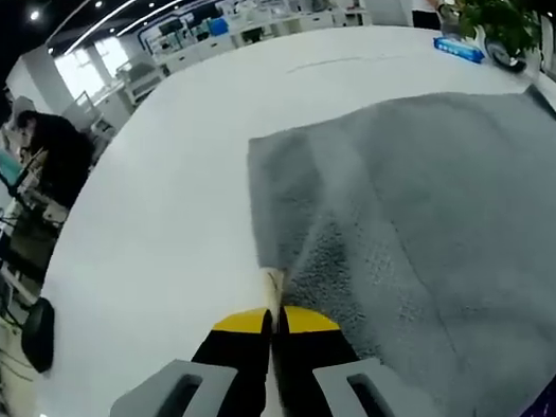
### What depth does the camera see the grey towel near (431, 232) at? A rough figure will do. Write numbers in words.
one hundred twenty-six millimetres

### How far does the camera sit from pixel (334, 266)? A rough figure will do. Write numbers in words.
one hundred thirty millimetres

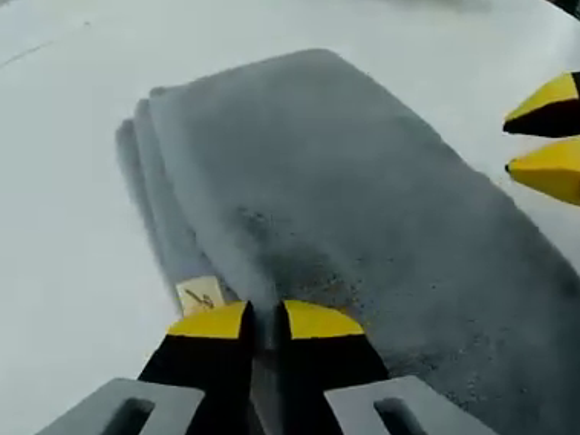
### What depth does the camera see pixel (309, 35) at? A rough figure will do. Write numbers in words.
three hundred six millimetres

### How far does the camera sit from pixel (166, 57)? A rough figure will do. Write numbers in words.
two hundred sixty-six millimetres

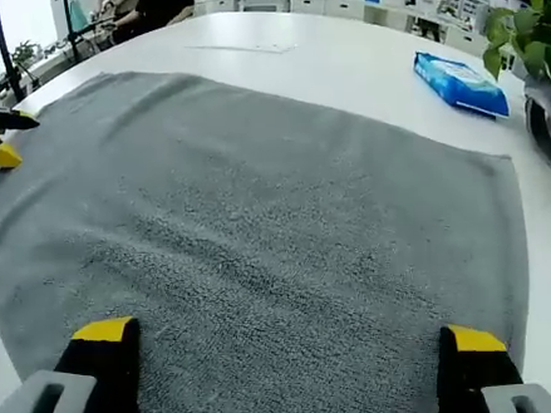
### What depth does the camera see the blue packet near (460, 84) at? A rough figure will do. Write numbers in words.
two hundred fifty-four millimetres

### How far does the camera sit from pixel (429, 215)? A rough figure will do. Write numbers in words.
one hundred seventeen millimetres

